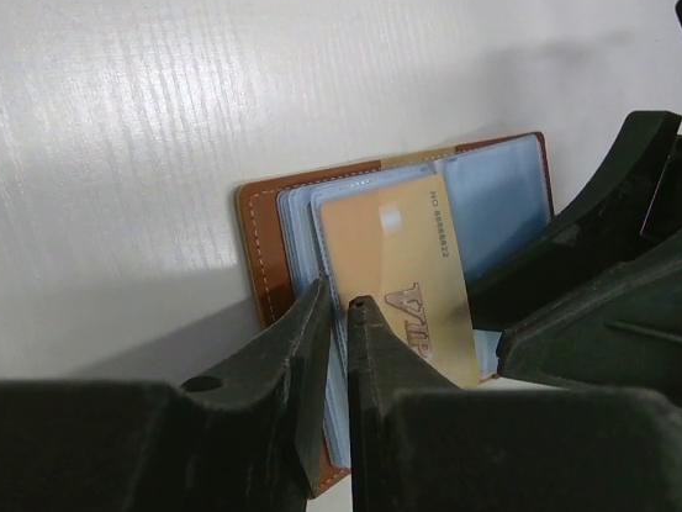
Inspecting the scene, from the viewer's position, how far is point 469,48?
0.686ft

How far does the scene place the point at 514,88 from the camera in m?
0.235

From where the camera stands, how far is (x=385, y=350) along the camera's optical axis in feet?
0.320

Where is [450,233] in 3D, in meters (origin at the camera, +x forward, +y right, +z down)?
(0.178, 0.041, -0.008)

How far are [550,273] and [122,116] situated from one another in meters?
0.161

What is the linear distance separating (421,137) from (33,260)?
139 mm

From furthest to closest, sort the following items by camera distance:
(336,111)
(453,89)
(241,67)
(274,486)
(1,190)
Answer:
(453,89), (336,111), (241,67), (1,190), (274,486)

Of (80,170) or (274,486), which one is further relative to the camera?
(80,170)

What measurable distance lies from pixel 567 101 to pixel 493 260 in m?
0.139

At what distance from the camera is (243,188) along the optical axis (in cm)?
14.1

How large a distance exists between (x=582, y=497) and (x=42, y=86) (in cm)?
12.6

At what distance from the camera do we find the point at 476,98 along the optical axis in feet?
0.704

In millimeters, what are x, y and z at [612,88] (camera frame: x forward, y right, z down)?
(312, 183, -113)

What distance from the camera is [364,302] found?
13.5 cm

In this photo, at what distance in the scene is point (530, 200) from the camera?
0.672 feet

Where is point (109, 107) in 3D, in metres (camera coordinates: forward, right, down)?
(0.119, -0.056, -0.036)

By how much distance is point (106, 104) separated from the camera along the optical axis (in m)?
0.118

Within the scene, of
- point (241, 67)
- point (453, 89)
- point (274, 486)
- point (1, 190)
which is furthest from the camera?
point (453, 89)

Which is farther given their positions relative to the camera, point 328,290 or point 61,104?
point 328,290

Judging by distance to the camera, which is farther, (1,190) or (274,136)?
(274,136)

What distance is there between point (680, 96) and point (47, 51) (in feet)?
1.595

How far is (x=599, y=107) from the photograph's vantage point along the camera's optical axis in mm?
301

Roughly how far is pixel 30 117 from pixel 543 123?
0.771 ft
